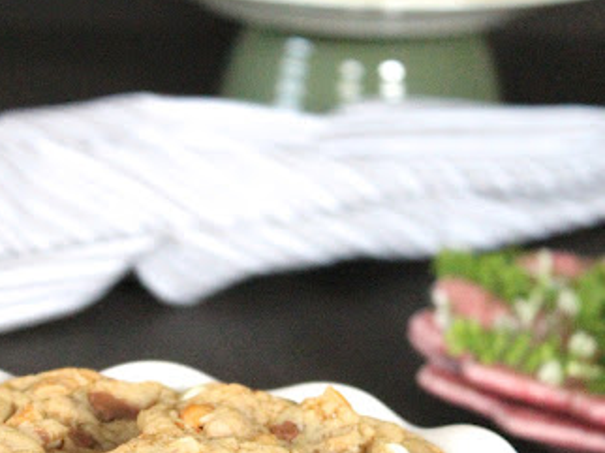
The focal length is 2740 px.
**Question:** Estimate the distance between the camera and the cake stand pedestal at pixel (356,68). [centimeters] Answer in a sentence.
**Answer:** Seen from the camera, the cake stand pedestal at pixel (356,68) lies at a depth of 106.9 centimeters.

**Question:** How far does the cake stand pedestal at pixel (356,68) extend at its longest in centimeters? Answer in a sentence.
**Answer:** Physically, the cake stand pedestal at pixel (356,68) is about 10.5 centimeters in length.

